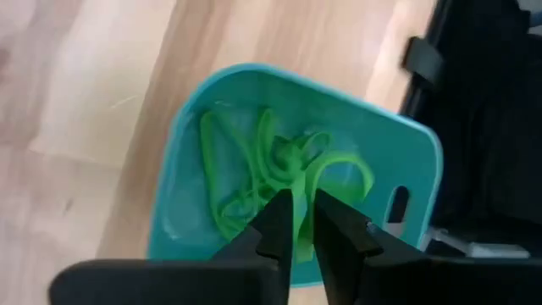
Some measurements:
Are the gripper fingertips closer than 7 inches to the teal basket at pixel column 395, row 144?
Yes.

